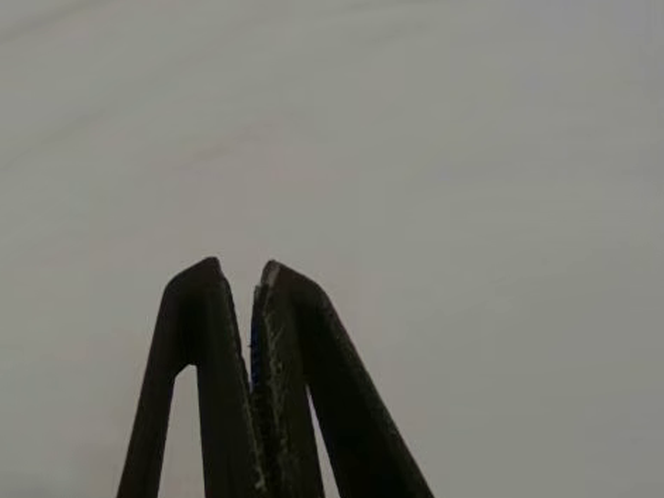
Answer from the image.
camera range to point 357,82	403 millimetres
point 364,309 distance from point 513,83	115 millimetres
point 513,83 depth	395 millimetres
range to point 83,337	357 millimetres
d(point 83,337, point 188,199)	73 millimetres
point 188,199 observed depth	382 millimetres
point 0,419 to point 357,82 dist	206 millimetres
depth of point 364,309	356 millimetres
